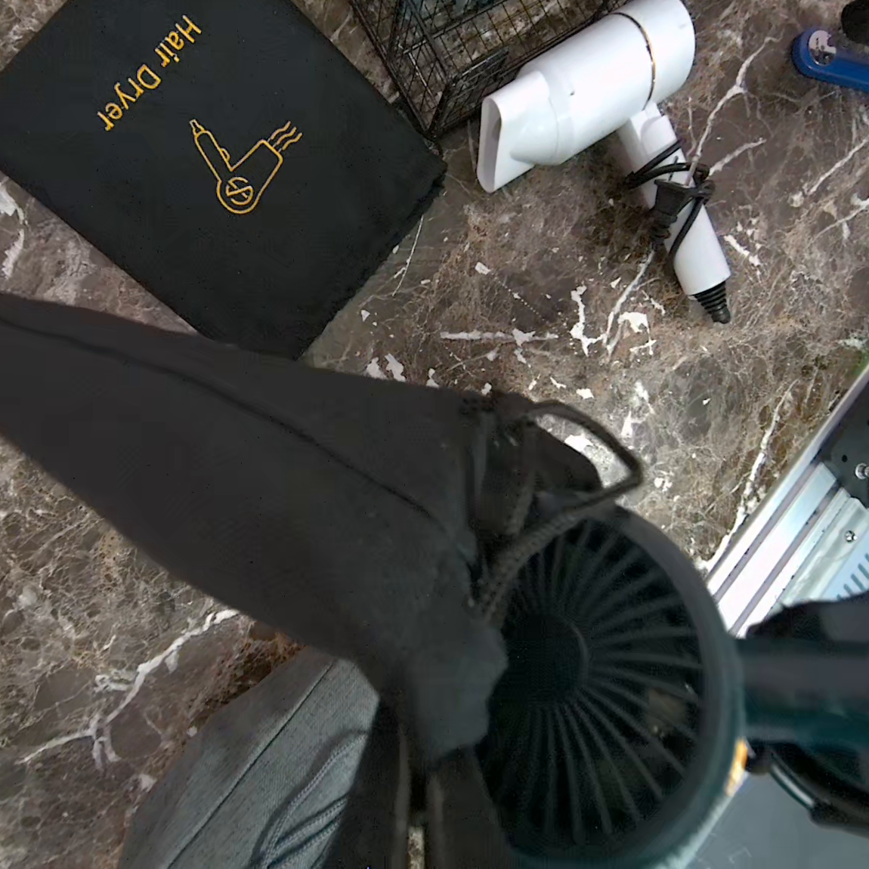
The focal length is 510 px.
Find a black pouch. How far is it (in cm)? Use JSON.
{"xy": [182, 118], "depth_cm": 33.9}
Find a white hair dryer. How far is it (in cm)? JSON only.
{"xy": [590, 89], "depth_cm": 33.5}
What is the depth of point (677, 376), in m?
0.42
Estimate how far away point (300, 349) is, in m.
0.34
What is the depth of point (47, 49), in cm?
32.0
